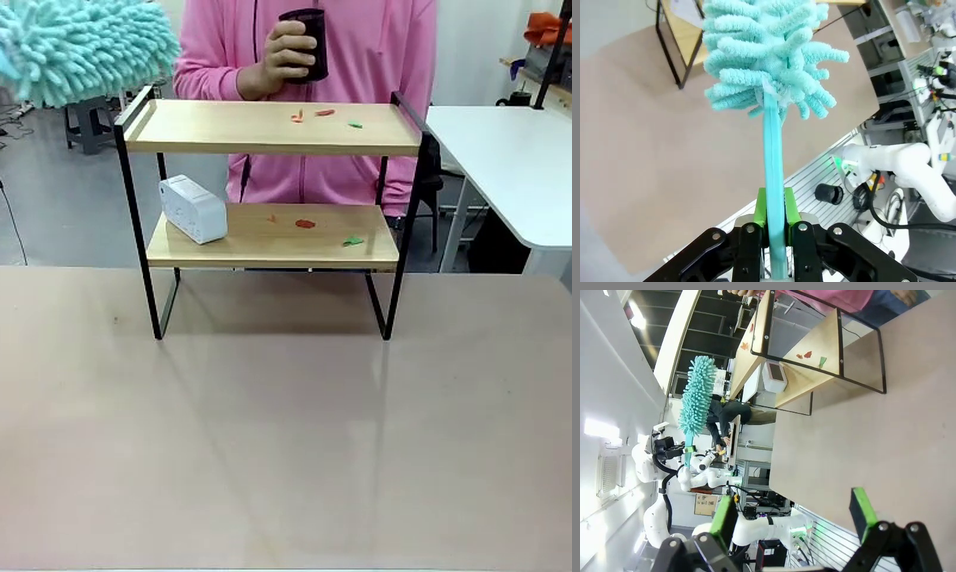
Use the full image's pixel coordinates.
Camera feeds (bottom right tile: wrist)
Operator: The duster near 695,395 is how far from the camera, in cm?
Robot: 66.0 cm
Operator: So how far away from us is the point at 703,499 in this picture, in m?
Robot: 2.959 m
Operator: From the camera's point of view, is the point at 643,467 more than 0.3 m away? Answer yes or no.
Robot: yes
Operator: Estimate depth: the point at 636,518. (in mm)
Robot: 3598 mm
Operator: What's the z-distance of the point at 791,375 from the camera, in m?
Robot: 0.677 m
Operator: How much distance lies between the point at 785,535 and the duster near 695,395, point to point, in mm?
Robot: 747 mm
